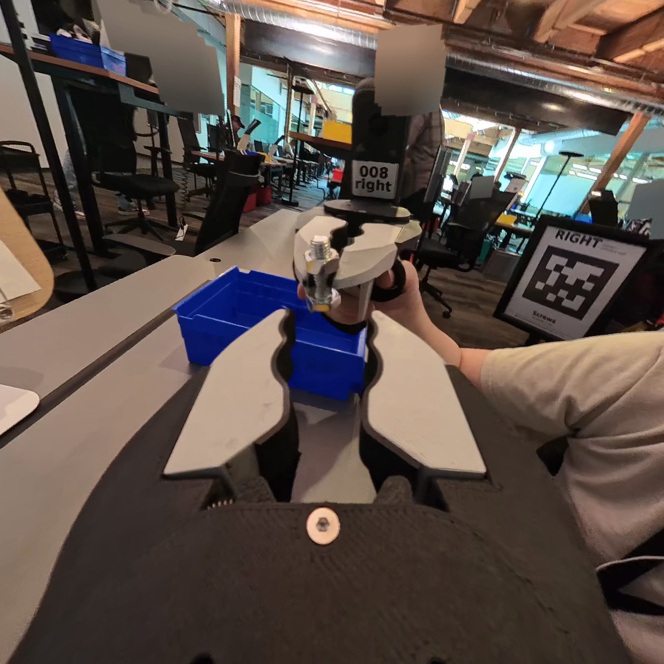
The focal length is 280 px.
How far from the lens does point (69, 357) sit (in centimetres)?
41.5

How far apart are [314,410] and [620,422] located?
1.174 feet

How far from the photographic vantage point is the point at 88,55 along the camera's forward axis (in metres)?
1.579

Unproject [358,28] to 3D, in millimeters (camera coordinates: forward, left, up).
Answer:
(4382, -422, 4768)

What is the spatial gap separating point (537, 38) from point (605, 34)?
135.5 cm

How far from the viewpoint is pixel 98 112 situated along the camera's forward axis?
2.032 meters

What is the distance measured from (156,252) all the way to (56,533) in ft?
3.245

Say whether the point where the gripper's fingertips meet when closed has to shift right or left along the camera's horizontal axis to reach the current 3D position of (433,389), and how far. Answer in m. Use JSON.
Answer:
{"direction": "right", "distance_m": 0.031}

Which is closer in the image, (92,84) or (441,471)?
(441,471)

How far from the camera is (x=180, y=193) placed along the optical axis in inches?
163.90

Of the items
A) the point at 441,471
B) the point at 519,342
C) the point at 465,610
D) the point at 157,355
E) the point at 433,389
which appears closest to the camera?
the point at 465,610

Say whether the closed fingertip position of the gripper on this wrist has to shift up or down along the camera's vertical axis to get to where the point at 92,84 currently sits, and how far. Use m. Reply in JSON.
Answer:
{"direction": "up", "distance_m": 1.548}

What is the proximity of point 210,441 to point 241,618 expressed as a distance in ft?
0.119

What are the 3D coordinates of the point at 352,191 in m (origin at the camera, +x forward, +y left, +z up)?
(0.252, -0.019, 0.128)

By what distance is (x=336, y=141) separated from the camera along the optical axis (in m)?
1.601

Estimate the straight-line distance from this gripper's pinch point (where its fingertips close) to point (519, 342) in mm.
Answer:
2856

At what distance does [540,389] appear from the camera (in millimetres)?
346

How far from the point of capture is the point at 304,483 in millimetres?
328

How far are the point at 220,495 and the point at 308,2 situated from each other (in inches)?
264.08

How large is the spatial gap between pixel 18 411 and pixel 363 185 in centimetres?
46.0

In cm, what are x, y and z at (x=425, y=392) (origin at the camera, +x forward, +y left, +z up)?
(8.3, -2.8, -1.8)

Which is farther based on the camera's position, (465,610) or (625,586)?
(625,586)

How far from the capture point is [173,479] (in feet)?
0.201

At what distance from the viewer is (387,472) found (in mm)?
71

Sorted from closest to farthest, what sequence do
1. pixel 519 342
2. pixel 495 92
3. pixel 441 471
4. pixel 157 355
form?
pixel 441 471
pixel 157 355
pixel 519 342
pixel 495 92

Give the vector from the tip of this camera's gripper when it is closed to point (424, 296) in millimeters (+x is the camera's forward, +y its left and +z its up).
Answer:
(2788, -970, 368)

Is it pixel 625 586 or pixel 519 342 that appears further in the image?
pixel 519 342
